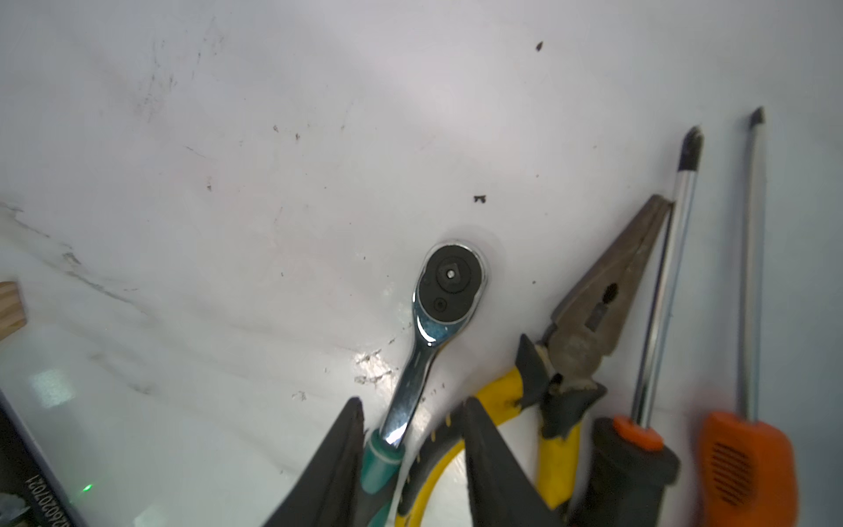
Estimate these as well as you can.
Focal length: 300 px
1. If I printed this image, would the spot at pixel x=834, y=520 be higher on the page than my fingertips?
No.
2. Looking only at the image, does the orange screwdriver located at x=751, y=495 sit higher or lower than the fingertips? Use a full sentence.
The orange screwdriver located at x=751, y=495 is lower in the image.
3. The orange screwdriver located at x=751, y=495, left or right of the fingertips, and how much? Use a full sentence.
The off-center distance of the orange screwdriver located at x=751, y=495 from the gripper centerline is 10.7 cm right.
